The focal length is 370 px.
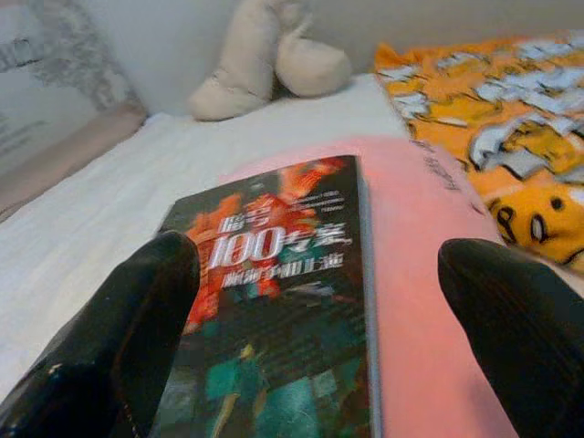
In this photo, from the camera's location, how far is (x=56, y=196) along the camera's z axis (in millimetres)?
799

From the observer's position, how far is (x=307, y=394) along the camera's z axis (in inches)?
5.33

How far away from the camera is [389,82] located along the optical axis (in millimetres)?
931

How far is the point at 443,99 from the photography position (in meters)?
0.733

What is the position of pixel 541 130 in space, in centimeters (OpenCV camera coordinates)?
(34.5, -12.1, 50.9)

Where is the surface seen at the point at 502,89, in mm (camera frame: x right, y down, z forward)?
(403, -245, 703)

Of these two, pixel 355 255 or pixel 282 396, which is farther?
pixel 355 255

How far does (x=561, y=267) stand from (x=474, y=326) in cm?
29.0

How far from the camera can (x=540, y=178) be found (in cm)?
38.4

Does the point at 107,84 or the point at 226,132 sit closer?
the point at 226,132

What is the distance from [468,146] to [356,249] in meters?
0.422

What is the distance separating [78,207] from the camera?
712mm

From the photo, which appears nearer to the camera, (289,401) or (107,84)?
(289,401)

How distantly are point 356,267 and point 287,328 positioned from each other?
4.2cm

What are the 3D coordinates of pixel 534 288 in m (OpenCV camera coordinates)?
(0.045, 0.013, 0.069)

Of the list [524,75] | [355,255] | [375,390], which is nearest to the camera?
[375,390]

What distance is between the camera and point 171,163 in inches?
32.15

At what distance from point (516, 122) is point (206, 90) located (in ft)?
2.591

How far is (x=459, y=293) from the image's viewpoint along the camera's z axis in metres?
0.094

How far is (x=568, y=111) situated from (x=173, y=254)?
0.659 m

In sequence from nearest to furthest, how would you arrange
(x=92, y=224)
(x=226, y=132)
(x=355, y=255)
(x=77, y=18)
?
(x=355, y=255) < (x=92, y=224) < (x=226, y=132) < (x=77, y=18)

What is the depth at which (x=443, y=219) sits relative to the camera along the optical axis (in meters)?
0.217

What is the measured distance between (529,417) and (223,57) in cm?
113.3
